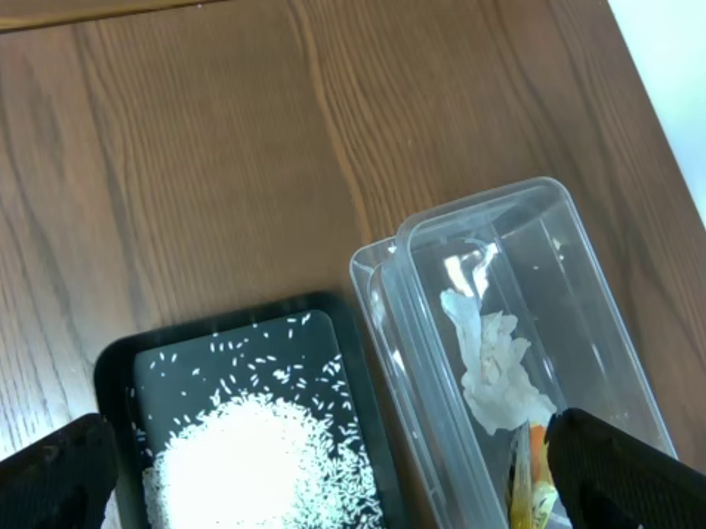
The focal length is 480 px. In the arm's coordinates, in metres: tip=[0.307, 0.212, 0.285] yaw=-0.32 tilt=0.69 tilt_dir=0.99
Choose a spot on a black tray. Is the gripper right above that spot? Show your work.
Black tray: pixel (123, 363)
Going straight down, the gripper lands at: (250, 385)
Offset right in the picture ≈ -0.096 m
Offset up in the picture ≈ 0.016 m
Picture right, in the arm's axes = (cos(yaw), sin(yaw)) = (cos(-0.32), sin(-0.32)) = (0.949, -0.315)
Picture up, in the arm's axes = (-sin(yaw), cos(yaw)) = (0.315, 0.949)
Move = offset right · picture right + offset up · picture up = -0.096 · (0.949, -0.315) + 0.016 · (0.315, 0.949) = (-0.086, 0.045) m
Target = tip + move = (0.307, 0.212) + (-0.086, 0.045) = (0.221, 0.257) m
Distance to move = √((-0.086)² + 0.045²) = 0.097 m
Lined up (within 0.02 m)? 0.097 ≥ 0.02, so no
